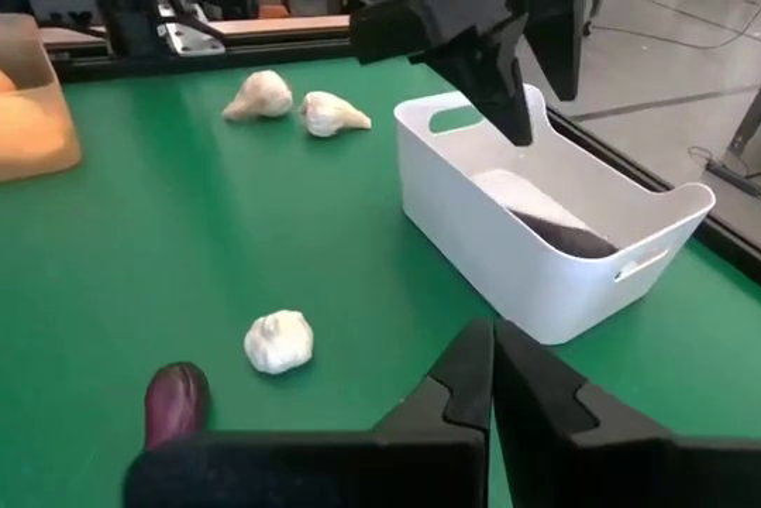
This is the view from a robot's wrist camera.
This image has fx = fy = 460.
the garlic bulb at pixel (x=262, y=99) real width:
53 mm
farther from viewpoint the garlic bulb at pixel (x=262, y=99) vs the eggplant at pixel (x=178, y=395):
The garlic bulb
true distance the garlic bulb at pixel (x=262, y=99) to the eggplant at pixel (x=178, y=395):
317 mm
